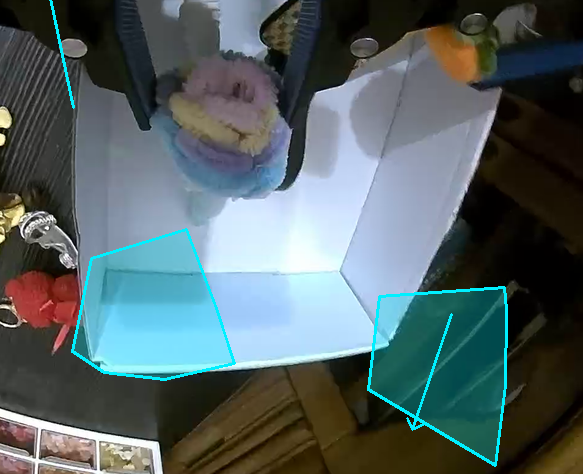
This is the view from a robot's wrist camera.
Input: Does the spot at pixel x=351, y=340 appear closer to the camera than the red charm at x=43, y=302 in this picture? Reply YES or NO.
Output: NO
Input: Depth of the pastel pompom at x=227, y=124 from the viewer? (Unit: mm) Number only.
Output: 96
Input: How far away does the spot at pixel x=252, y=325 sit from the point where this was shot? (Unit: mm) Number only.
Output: 188
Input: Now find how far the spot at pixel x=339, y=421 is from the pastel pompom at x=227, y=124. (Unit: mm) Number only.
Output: 347
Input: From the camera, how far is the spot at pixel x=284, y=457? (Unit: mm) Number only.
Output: 374
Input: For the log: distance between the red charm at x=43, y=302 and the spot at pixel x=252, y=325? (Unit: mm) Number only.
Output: 109
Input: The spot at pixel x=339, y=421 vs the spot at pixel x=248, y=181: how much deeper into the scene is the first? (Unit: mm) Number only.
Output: 249
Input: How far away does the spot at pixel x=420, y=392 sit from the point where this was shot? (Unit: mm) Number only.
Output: 345
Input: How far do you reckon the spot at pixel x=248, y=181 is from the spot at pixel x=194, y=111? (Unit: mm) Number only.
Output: 25
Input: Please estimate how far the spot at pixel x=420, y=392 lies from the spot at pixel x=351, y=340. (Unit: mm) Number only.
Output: 203
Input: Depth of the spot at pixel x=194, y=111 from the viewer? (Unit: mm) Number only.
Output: 94
